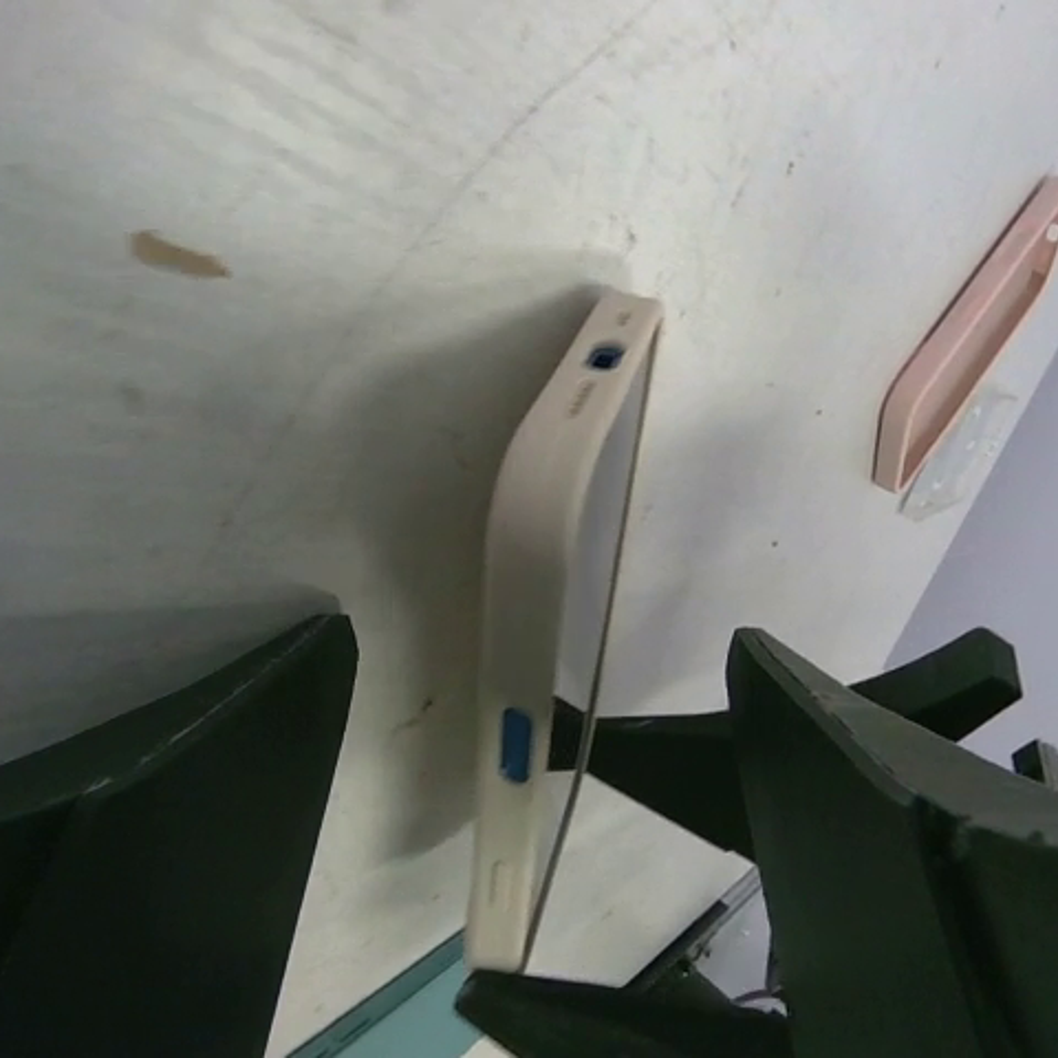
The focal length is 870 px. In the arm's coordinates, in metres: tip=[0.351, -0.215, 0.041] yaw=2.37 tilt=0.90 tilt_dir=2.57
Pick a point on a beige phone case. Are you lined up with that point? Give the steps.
Beige phone case: at (538, 552)
Going straight down, the gripper lands at: (423, 567)
Error right in the image ≈ -0.005 m, after correcting for the viewing angle (in raw pixels, the point is right of the landing spot)
Error up in the image ≈ 0.027 m
Image right, in the arm's axes = (cos(yaw), sin(yaw)) = (cos(2.37), sin(2.37)) = (-0.717, 0.697)
Image up, in the arm's axes = (-sin(yaw), cos(yaw)) = (-0.697, -0.717)
Move = error right * image right + error up * image up = -0.005 * (-0.717, 0.697) + 0.027 * (-0.697, -0.717) = (-0.015, -0.023) m
Target = tip + move = (0.351, -0.215) + (-0.015, -0.023) = (0.336, -0.238) m
Distance to move = sqrt((-0.015)^2 + (-0.023)^2) = 0.027 m
Lined up (within 0.02 m)? 0.027 >= 0.02, so no
